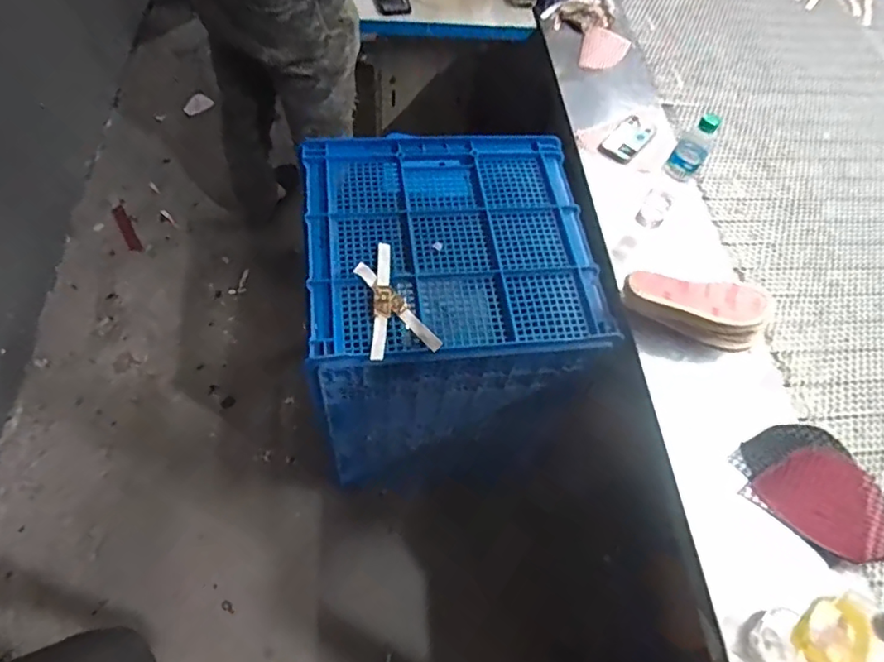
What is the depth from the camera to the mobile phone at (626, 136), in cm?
123.9
